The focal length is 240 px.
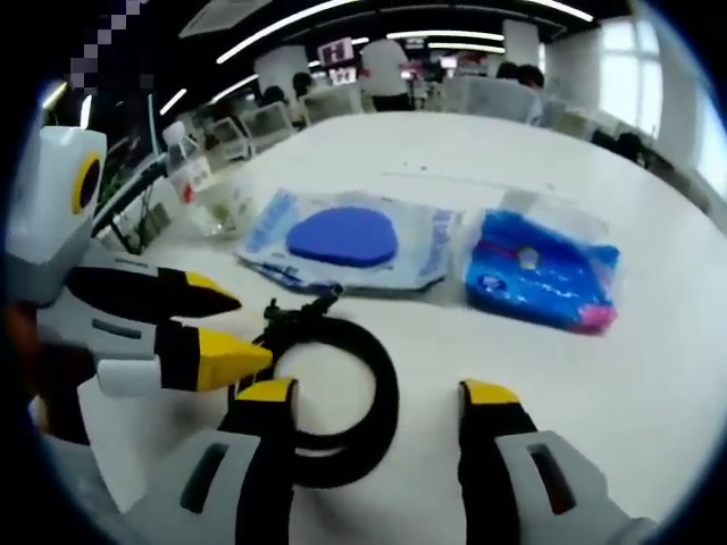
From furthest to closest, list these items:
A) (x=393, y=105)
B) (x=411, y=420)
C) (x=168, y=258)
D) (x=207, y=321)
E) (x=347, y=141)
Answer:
(x=393, y=105) > (x=347, y=141) > (x=168, y=258) > (x=207, y=321) > (x=411, y=420)

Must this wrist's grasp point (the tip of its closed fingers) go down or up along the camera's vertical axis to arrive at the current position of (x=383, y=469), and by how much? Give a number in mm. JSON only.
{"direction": "down", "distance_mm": 48}

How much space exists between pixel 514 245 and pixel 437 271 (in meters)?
0.065

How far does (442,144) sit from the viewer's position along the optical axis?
41.1 centimetres

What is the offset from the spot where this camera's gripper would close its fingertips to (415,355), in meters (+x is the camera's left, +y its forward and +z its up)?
(-0.014, 0.016, 0.005)

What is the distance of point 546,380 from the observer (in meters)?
0.113

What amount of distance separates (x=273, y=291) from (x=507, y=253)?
0.196 metres

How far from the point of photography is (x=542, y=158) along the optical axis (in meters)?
0.351

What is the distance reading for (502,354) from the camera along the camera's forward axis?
0.436ft

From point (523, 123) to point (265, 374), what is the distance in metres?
1.602

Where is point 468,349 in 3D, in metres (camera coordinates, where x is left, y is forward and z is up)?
(-0.060, 0.141, -0.047)

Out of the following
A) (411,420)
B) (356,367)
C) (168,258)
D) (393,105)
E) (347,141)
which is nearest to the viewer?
(411,420)

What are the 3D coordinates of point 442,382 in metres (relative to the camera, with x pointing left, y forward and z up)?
(-0.040, 0.129, -0.063)

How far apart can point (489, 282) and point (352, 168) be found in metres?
0.299

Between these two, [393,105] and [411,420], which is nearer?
[411,420]

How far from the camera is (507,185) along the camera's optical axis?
0.277 metres

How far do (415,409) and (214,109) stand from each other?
544.5 cm

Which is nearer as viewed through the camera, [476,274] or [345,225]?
[476,274]

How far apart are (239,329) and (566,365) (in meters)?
0.249

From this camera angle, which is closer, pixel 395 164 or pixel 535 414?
pixel 535 414

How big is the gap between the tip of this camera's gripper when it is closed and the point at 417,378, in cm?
1.7

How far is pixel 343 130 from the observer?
609mm

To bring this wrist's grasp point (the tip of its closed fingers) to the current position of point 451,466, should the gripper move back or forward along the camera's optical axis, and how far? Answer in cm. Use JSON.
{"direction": "back", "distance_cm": 3.4}

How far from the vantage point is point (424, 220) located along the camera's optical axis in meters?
0.215

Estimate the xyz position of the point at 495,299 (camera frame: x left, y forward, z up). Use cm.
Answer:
(-8.3, 14.9, -1.6)

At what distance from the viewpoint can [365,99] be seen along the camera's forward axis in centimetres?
240.8

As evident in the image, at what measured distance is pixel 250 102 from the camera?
336.0cm
